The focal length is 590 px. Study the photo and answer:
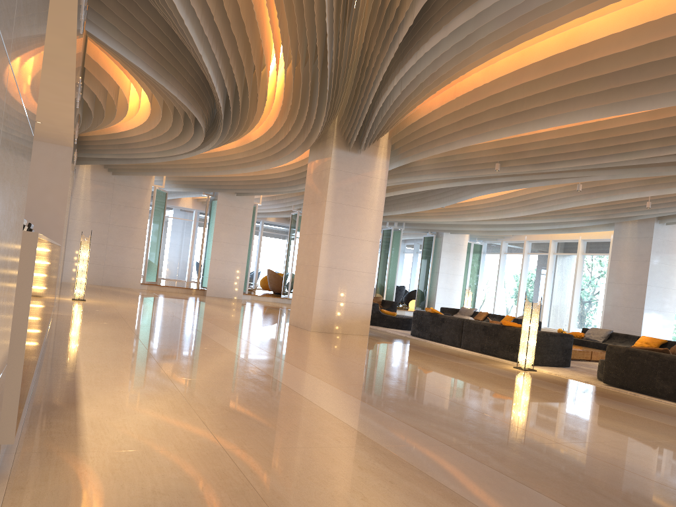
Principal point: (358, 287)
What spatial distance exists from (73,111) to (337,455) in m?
5.57

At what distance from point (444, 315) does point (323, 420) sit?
787 centimetres

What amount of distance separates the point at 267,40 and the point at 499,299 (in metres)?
18.2

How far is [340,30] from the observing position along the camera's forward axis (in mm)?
6469

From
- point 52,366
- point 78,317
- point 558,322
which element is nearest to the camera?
point 52,366

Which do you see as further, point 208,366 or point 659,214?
point 659,214

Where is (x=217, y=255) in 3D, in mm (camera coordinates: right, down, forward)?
(-4768, -1067, 19829)

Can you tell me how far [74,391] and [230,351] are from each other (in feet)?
9.84

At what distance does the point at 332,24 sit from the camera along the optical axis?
6706mm

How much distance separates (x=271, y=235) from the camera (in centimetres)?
2858

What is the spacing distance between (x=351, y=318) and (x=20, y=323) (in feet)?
30.0

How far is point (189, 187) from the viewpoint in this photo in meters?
20.0

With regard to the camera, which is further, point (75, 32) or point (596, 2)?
point (596, 2)

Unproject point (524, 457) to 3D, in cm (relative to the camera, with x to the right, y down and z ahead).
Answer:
(108, 111, 382)

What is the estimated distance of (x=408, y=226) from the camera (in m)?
23.7

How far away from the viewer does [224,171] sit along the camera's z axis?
1576 centimetres

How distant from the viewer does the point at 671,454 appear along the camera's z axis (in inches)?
174

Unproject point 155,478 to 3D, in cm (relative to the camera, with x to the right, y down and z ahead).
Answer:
(-93, 88, 268)

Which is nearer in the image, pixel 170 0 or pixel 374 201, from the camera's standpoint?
pixel 170 0

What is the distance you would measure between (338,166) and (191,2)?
5.55 meters

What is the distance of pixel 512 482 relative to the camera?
3256 mm

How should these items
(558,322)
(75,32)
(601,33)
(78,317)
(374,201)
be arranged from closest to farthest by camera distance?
(75,32) → (601,33) → (78,317) → (374,201) → (558,322)

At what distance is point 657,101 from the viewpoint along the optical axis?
6.99 meters
